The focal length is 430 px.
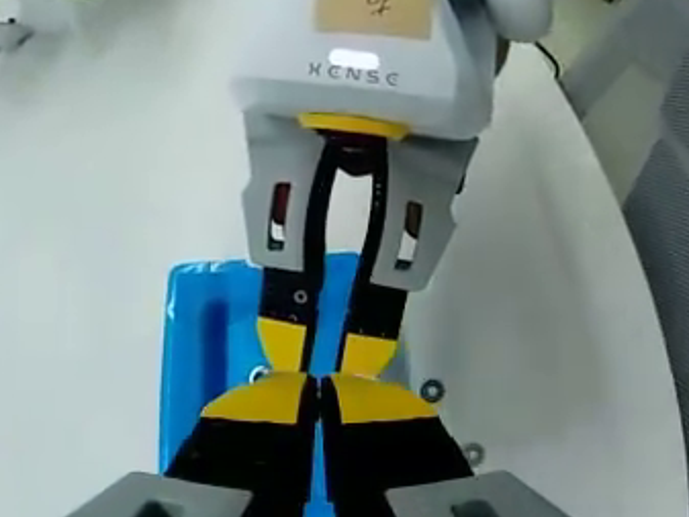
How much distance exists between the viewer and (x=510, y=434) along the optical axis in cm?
25.5

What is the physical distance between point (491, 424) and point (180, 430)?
0.192m

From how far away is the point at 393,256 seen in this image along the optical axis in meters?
0.160

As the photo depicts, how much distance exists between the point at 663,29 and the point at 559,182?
0.183 metres

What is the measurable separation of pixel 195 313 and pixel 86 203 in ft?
0.557

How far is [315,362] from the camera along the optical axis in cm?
27.9

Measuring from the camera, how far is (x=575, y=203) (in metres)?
0.324

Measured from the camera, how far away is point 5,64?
451 millimetres

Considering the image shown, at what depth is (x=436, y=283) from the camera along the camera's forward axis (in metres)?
0.303

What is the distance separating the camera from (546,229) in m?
0.316

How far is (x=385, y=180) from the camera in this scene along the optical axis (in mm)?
155

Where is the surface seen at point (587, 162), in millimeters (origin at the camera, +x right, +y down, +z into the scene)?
(223, -77, 341)

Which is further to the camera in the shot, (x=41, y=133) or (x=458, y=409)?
(x=41, y=133)

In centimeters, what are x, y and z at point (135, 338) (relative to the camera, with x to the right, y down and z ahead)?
(-15.0, 6.4, 28.8)

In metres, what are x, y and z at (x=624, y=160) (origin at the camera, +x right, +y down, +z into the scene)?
(0.287, -0.085, 0.364)

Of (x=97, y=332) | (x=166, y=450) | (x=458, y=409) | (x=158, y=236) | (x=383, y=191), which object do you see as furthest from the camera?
(x=158, y=236)

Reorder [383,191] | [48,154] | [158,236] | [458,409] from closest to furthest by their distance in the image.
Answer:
[383,191] → [458,409] → [158,236] → [48,154]

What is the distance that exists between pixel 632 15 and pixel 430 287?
12.39 inches

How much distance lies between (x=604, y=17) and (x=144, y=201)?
2.189 metres

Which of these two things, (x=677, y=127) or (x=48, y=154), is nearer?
(x=677, y=127)

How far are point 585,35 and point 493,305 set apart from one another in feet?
6.091

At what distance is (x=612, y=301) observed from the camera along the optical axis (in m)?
0.287

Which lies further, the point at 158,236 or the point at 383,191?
the point at 158,236
